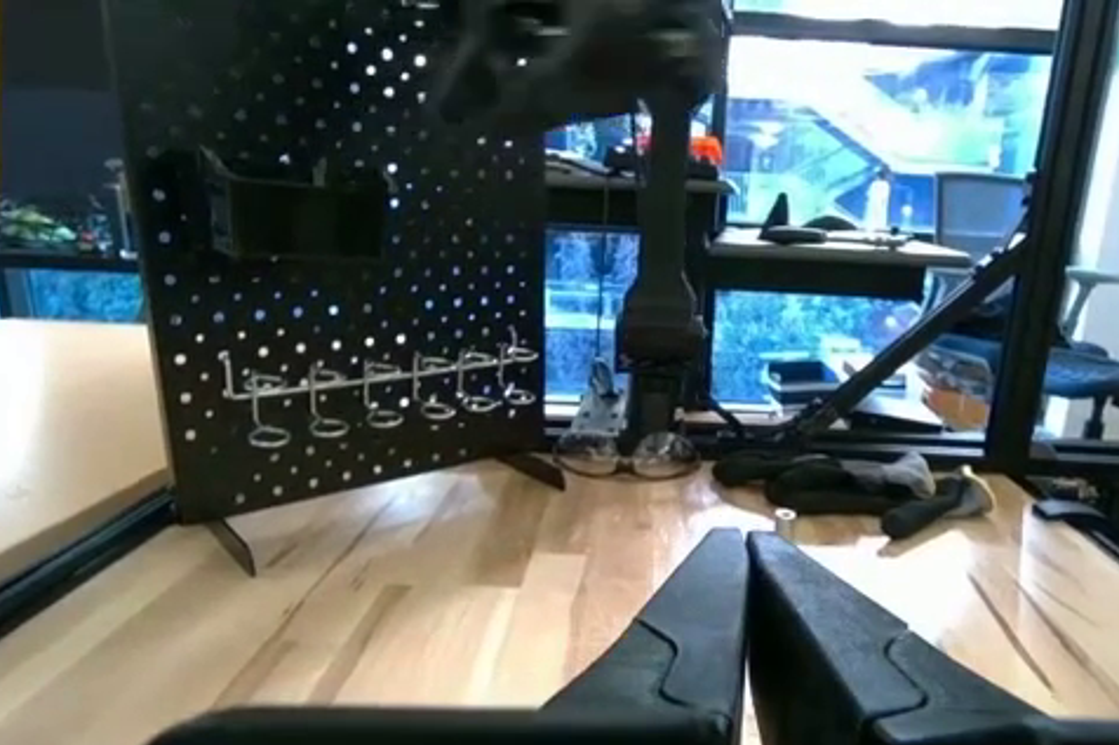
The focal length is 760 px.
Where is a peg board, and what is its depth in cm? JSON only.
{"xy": [283, 83], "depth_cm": 48.6}
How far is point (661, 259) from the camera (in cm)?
72.6
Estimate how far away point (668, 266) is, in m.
0.728
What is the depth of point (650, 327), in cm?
72.2
